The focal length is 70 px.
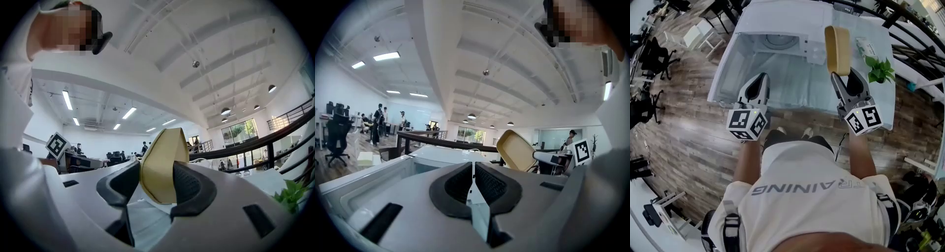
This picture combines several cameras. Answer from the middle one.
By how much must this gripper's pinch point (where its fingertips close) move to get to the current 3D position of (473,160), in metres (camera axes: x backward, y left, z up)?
(-0.309, 0.009, -0.157)

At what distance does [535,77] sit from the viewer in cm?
219.3

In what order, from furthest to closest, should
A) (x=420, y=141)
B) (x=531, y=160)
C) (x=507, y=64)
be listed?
(x=507, y=64) → (x=420, y=141) → (x=531, y=160)

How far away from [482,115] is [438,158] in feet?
21.345

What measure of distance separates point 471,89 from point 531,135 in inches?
212.98

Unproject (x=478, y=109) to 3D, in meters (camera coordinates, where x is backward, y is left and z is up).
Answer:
(-6.276, -0.446, 1.381)

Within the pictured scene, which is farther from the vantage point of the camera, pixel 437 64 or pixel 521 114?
pixel 521 114

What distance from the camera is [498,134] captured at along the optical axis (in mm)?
6480

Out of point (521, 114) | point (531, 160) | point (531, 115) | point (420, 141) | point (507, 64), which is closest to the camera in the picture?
point (531, 160)

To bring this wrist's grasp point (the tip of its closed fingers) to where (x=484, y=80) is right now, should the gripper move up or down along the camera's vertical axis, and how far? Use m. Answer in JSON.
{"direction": "up", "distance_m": 2.229}

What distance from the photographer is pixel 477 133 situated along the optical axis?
6.323m

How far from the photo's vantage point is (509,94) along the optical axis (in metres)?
3.709

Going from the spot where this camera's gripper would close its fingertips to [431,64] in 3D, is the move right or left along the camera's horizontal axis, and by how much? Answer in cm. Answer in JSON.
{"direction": "left", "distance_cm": 72.8}

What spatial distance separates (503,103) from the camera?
5240 mm

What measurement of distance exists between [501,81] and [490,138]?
4572 millimetres

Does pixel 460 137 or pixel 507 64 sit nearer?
pixel 507 64

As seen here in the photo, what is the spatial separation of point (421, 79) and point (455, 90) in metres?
2.308

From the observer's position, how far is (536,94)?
10.660 ft

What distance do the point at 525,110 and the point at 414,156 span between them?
22.504 ft

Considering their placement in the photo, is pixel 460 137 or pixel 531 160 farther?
pixel 460 137

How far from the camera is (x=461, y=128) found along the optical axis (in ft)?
20.490

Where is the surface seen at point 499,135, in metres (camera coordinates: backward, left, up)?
(-6.329, -2.281, -0.887)

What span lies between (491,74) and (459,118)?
4.396 metres

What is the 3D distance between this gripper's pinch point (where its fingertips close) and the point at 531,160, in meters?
0.233

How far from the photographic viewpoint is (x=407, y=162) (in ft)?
0.823

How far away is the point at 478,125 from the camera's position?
21.364 feet

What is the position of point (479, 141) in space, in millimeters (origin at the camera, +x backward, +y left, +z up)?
(-6248, -570, -1322)
